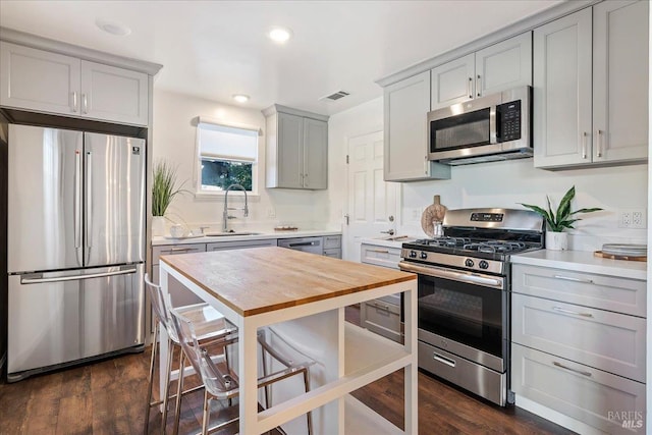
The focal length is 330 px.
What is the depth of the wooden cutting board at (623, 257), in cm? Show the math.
Edge pixels: (593, 253), (647, 259)
Physical size ≈ 30.3 cm
Apparent size = sqrt((647 - 593)^2 + (259 - 253)^2) = 54 px
Distance = focal length * physical size / apparent size = 330 * 30.3 / 54 = 185.2 cm
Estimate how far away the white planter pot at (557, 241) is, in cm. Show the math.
Edge pixels: (545, 240), (567, 240)
Physical size ≈ 15.1 cm
Apparent size = 567 - 545 = 22 px
Distance = focal length * physical size / apparent size = 330 * 15.1 / 22 = 226.5 cm
